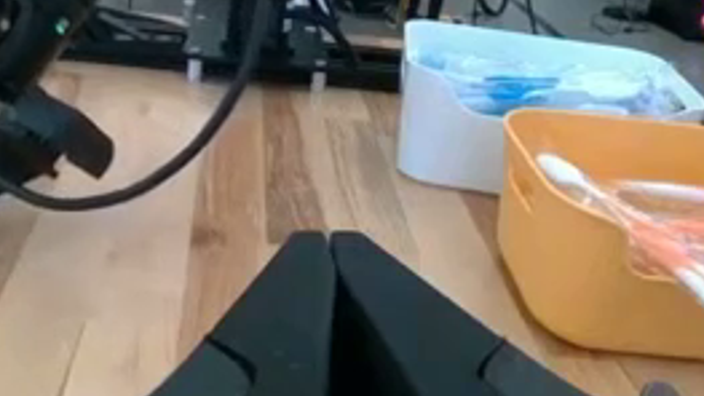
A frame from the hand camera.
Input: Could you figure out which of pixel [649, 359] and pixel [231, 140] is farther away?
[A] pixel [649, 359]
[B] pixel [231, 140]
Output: [B] pixel [231, 140]
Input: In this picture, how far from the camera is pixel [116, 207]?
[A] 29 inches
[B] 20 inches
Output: [B] 20 inches
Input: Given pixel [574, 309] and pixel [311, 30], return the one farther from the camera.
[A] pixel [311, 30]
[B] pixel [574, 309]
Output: [A] pixel [311, 30]
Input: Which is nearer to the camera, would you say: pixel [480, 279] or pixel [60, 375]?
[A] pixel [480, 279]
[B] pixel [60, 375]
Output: [B] pixel [60, 375]
